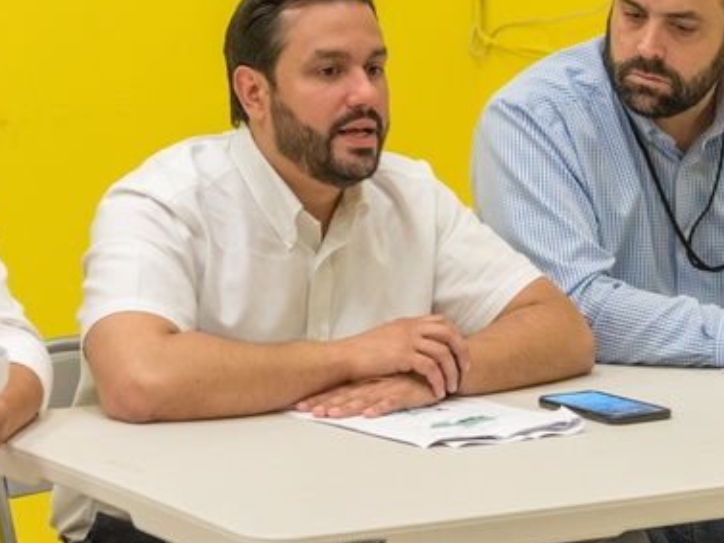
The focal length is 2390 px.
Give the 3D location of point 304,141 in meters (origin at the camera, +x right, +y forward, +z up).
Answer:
(-0.07, 2.92, 0.16)

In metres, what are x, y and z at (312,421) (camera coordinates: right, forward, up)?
(-0.06, 2.70, -0.17)

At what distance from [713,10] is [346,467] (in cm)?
112

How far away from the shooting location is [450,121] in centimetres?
502

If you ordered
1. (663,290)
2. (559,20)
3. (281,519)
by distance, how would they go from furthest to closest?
1. (559,20)
2. (663,290)
3. (281,519)

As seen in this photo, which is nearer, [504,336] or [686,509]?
[686,509]

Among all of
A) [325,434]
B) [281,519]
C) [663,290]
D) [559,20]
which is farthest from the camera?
[559,20]

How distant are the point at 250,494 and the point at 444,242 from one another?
844 mm

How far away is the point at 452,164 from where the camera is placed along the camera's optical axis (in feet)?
16.5

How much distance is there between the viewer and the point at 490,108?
3310 mm

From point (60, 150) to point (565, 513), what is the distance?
2.49 m

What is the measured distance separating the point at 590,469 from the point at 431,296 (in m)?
0.68

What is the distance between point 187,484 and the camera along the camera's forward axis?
2344 mm

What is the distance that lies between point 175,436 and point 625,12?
1034 millimetres

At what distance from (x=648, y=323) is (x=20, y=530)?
1852 mm

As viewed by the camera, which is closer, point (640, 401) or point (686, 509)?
point (686, 509)

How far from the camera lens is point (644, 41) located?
327cm

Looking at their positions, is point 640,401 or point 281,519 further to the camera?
point 640,401

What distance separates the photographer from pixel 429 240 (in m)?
3.06

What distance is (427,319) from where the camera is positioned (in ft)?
9.16

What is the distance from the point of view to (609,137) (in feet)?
10.9

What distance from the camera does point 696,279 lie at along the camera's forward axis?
3369 mm

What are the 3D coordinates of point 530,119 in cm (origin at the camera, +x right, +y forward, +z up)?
(23, 328, 21)
